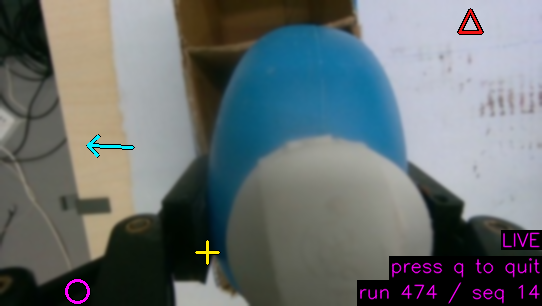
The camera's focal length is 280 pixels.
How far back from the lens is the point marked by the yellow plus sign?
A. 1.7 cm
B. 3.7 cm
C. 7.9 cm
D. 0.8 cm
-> C
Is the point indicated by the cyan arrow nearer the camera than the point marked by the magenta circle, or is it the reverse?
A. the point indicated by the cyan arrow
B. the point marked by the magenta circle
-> B
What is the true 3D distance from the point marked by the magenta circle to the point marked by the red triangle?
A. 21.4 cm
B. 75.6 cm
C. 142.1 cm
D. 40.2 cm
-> D
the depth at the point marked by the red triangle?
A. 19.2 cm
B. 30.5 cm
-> B
